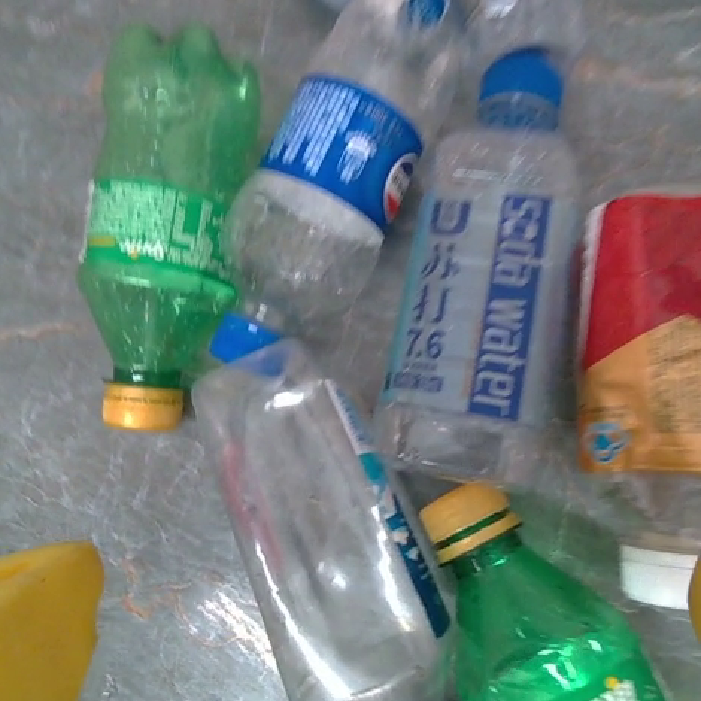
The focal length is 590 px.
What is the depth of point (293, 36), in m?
0.290
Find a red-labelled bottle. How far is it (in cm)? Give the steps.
Position in the image: (674, 343)
Endpoints: (674, 185), (674, 607)
Size in pixels = 607 − 185 = 422 px
True size ≈ 13.3 cm
Depth = focal length × true size ÷ size in pixels = 590 × 13.3 ÷ 422 = 18.6 cm
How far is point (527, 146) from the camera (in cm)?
19.9
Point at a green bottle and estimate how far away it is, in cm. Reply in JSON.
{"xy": [540, 657], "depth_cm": 16.9}
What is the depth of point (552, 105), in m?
0.220
